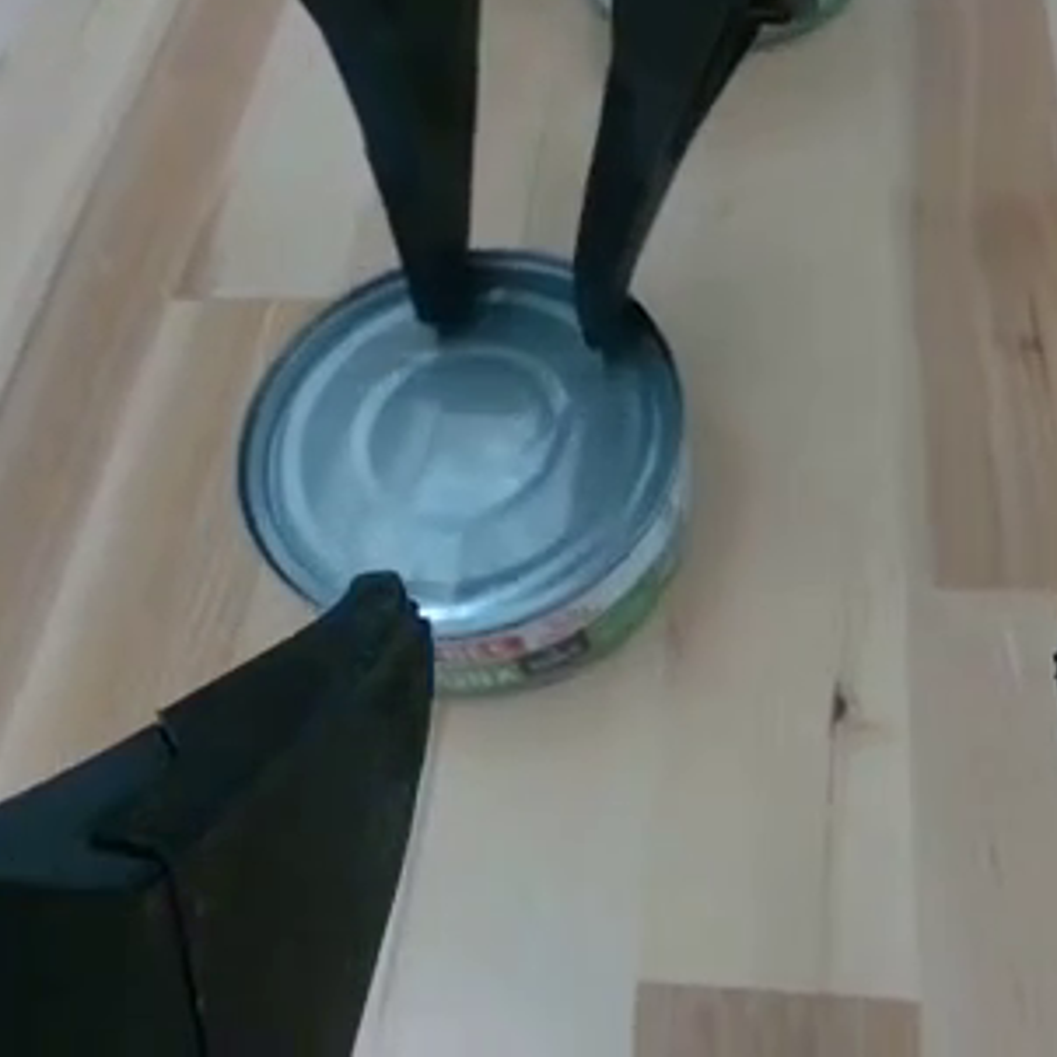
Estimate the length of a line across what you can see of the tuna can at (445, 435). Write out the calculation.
Real span ~ 9.2 cm
Edge pixels: (302, 336), (664, 588)
Apparent span = sqrt((664 - 302)**2 + (588 - 336)**2) = 441 px
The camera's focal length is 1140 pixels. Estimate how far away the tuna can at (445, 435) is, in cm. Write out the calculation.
Depth = focal length * real span / apparent span = 1140 * 9.2 / 441 = 23.8 cm
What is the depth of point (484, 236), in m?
0.289
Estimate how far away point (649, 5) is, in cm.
19.3
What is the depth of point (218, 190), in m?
0.306
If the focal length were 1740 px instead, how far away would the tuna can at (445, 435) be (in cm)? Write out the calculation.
Depth = focal length * real span / apparent span = 1740 * 9.2 / 441 = 36.3 cm
